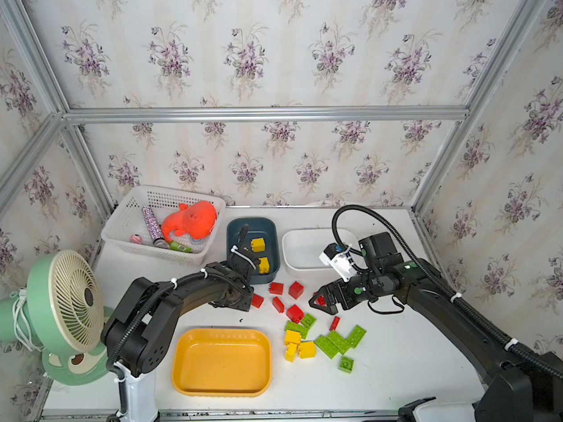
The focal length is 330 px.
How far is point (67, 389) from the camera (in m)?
0.82
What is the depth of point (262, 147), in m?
1.12
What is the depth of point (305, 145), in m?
1.13
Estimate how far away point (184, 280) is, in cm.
60.7
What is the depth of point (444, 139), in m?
1.08
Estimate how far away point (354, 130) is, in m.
1.08
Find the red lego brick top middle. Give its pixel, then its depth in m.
(295, 290), 0.977 m
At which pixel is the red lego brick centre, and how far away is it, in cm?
(294, 313), 93.8 cm
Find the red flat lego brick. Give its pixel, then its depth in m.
(276, 303), 0.962 m
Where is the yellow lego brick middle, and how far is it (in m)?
(258, 244), 1.096 m
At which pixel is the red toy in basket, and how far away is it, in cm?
(197, 220), 107.4 cm
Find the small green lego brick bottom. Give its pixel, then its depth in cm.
(345, 364), 85.4 cm
